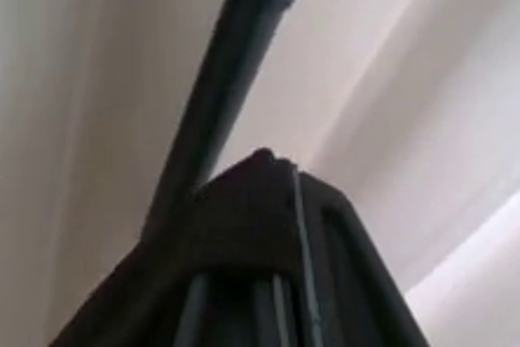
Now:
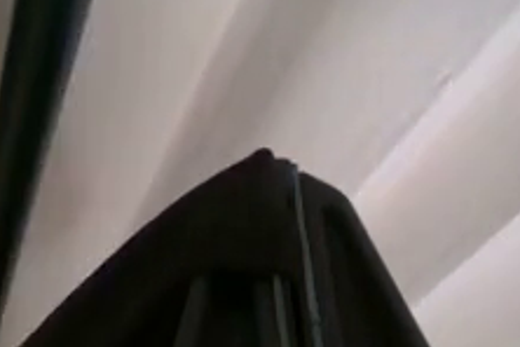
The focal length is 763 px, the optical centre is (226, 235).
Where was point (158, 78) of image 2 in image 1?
[300, 113]
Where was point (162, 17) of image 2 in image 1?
[311, 59]
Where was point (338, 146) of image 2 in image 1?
[464, 189]
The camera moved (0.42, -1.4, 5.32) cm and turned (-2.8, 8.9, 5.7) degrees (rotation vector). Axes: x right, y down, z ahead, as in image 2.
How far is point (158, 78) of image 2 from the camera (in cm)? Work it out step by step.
Same point in image 1: (300, 113)
Lens distortion: small
Without the rotation = (300, 113) rotated by (2.8, -8.9, -5.7) degrees = (167, 74)
Parallax in x = 167 - 158 = 9 px, too small to triangulate
Depth by eye ~ 58.2 cm
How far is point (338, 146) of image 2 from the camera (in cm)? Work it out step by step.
Same point in image 1: (464, 189)
Lens distortion: small
Without the rotation = (464, 189) rotated by (2.8, -8.9, -5.7) degrees = (333, 137)
Parallax in y = 137 - 146 = -9 px, too small to triangulate
Depth by eye ~ 58.8 cm
